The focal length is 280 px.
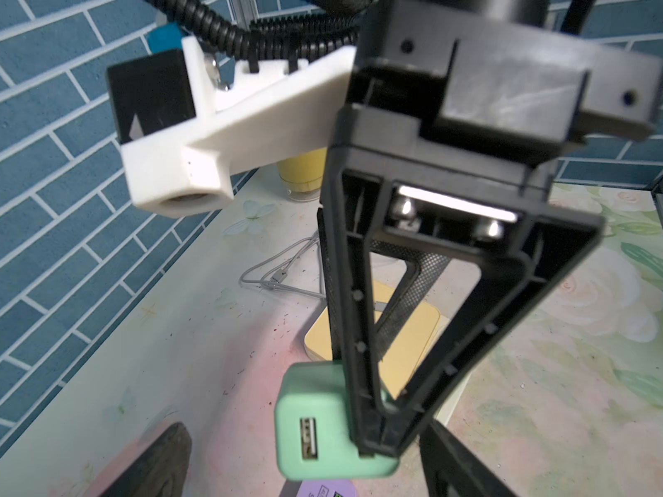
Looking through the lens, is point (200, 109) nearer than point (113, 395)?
Yes

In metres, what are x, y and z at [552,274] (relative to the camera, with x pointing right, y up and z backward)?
(0.057, -0.007, -0.078)

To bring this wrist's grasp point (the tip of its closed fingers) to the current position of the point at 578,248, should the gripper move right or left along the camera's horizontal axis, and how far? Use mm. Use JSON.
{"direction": "right", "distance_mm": 68}

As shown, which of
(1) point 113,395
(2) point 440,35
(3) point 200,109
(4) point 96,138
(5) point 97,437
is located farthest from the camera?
(4) point 96,138

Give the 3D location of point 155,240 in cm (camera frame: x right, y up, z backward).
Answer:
(-31.8, 1.3, -47.2)

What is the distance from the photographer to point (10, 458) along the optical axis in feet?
0.97

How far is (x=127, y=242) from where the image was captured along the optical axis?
1.392 feet

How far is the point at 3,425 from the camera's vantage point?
0.968 ft

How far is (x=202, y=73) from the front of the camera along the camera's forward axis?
0.09 metres

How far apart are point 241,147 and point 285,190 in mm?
511

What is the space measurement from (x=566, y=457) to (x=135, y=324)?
0.56 m

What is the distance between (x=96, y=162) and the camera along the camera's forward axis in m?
0.37

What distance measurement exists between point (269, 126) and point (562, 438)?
0.37 metres

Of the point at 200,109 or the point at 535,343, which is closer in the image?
the point at 200,109

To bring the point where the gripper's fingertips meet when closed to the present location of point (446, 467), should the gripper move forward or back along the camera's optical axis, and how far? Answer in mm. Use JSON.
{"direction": "back", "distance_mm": 17}

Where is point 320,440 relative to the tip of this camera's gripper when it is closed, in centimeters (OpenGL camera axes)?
(0.6, -0.9, -0.6)

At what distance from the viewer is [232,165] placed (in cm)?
10.2

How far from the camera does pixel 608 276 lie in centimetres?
39.5

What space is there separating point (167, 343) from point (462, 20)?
0.46m

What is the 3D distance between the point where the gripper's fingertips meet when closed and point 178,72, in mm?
119

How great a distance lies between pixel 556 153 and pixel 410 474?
11.86 inches

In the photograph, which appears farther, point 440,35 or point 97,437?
point 97,437

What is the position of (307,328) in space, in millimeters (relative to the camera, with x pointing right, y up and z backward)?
(-35, -105, -378)

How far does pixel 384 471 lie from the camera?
99 mm

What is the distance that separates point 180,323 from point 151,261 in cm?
14.1

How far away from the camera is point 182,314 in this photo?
1.362 feet

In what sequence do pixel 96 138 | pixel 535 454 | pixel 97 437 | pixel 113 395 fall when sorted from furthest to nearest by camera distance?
pixel 96 138, pixel 113 395, pixel 97 437, pixel 535 454
